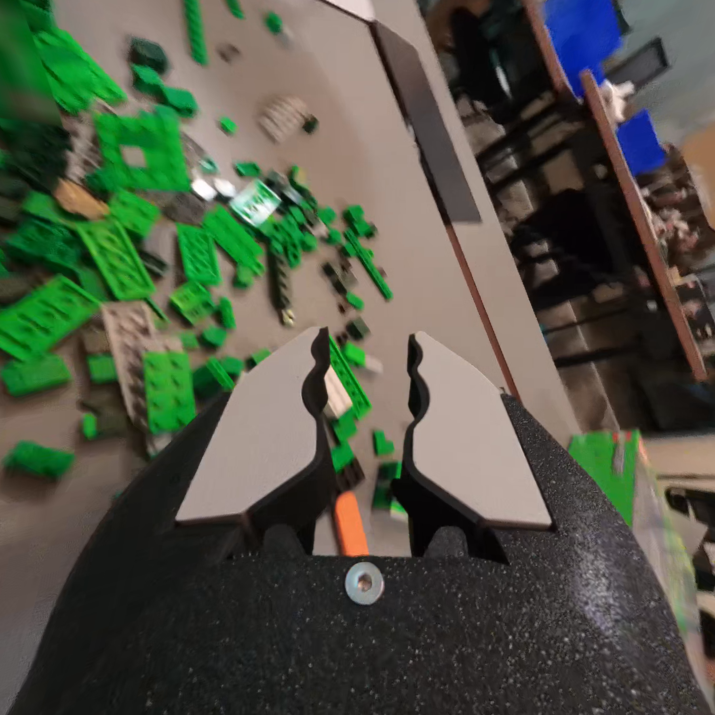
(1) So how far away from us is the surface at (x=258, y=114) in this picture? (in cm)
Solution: 22.7 centimeters
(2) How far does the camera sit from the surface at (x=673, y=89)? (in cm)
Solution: 245.1 centimeters
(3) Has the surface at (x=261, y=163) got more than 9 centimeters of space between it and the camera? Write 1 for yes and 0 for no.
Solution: 1
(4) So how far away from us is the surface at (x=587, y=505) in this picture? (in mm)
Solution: 63 millimeters
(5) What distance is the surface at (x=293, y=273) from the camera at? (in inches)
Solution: 8.4 inches
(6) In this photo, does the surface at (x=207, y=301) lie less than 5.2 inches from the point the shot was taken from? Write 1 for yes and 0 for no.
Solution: 0
